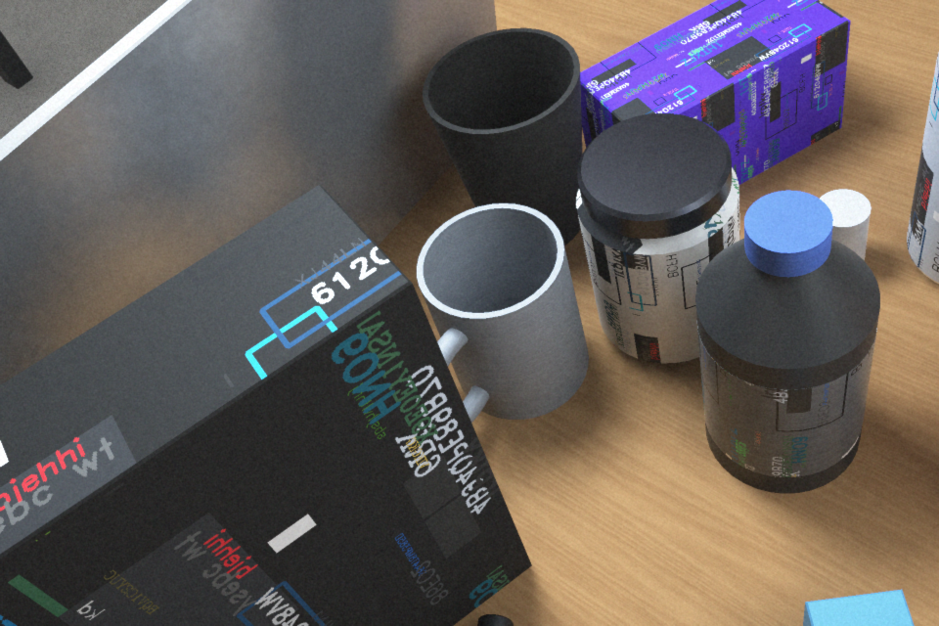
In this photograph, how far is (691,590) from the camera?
16.53 inches

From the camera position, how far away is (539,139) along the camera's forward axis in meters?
0.479

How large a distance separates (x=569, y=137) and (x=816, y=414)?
0.188 m

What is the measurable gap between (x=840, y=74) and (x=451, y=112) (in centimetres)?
21.0

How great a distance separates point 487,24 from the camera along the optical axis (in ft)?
1.883

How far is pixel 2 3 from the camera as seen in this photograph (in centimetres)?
276.5

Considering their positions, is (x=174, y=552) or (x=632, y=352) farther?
(x=632, y=352)

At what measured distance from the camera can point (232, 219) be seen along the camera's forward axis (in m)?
0.464

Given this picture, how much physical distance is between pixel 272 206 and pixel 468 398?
5.28 inches

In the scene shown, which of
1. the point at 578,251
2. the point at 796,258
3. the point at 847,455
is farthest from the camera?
the point at 578,251

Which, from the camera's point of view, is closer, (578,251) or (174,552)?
(174,552)

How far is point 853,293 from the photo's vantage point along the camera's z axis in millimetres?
362

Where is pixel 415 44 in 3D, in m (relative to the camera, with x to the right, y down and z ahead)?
(-0.029, -0.142, 0.522)

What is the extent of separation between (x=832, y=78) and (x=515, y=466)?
26.9 centimetres

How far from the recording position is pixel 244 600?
0.334 m

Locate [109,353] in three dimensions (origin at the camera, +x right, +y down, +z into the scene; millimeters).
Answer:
(-109, 12, 299)

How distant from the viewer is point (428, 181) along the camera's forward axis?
1.977 ft
